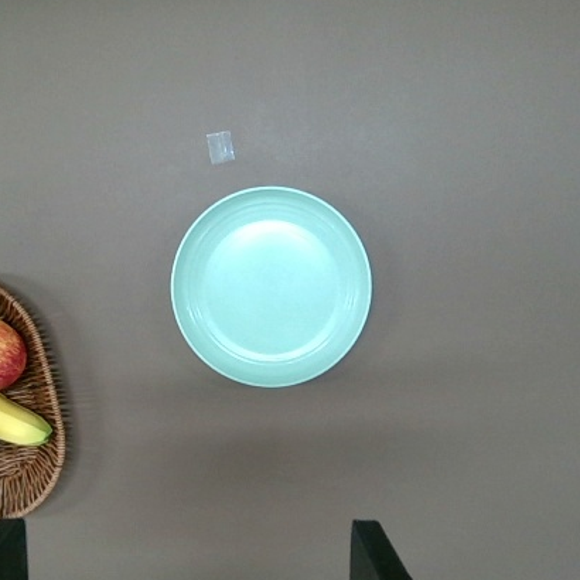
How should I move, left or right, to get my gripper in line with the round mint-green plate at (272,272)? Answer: Right
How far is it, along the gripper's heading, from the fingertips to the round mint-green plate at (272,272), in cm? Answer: Around 39.9 cm
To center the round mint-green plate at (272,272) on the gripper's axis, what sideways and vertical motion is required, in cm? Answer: 5.7 cm right; 8.0 cm up
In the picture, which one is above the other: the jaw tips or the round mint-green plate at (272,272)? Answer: The round mint-green plate at (272,272)
